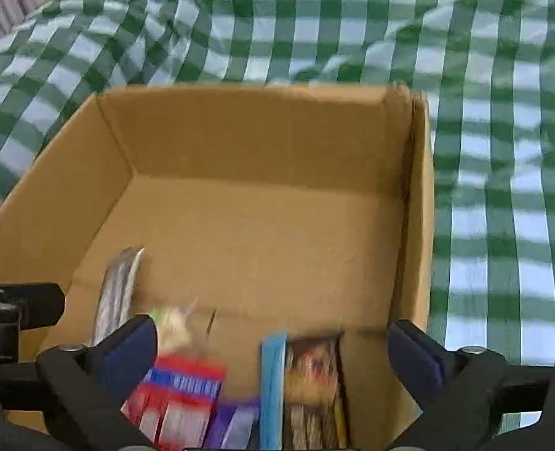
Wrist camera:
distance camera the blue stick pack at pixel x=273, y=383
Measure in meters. 0.256 m
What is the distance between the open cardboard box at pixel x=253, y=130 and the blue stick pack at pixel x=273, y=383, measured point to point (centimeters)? 19.9 cm
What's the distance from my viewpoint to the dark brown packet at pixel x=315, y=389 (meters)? 0.255 m
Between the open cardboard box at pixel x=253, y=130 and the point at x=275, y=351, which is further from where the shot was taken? the open cardboard box at pixel x=253, y=130
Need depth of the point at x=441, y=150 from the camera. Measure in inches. 17.2 in
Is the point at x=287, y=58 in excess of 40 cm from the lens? yes
